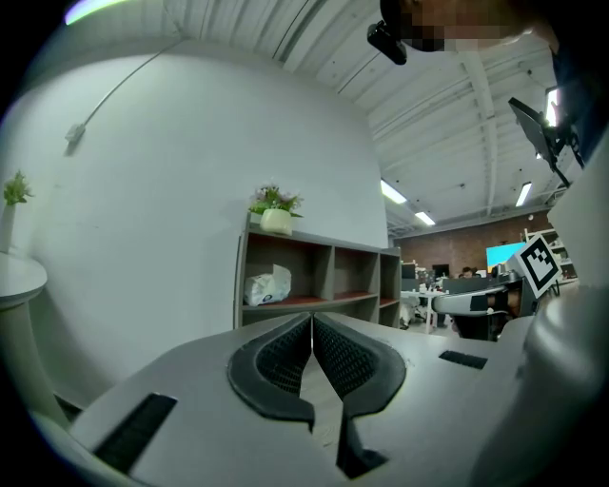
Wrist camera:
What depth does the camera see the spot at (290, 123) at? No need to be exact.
69 cm.

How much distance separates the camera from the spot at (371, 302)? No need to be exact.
68 cm.

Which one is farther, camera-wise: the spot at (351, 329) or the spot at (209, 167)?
The spot at (209, 167).

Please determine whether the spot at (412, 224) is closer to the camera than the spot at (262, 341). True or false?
False.

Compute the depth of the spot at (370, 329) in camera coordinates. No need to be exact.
8 cm.

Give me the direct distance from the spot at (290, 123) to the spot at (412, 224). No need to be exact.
548 cm.

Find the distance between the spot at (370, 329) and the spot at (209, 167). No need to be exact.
66 cm.

